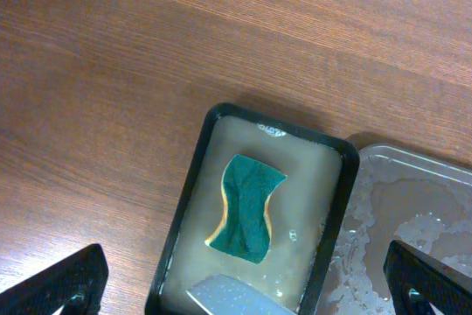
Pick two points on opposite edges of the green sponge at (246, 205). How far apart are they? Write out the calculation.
Physical size ≈ 11.1 cm
Edges: (234, 255), (258, 162)
Size in the image = √((258 - 234)² + (255 - 162)²) = 96 px
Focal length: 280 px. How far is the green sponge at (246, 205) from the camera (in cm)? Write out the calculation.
Distance from the camera = focal length × physical size / size in the image = 280 × 11.1 / 96 = 32.4 cm
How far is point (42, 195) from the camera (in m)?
0.36
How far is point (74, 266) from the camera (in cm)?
7.9
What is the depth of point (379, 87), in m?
0.38
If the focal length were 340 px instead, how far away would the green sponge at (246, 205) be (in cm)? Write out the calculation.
Distance from the camera = focal length × physical size / size in the image = 340 × 11.1 / 96 = 39.3 cm
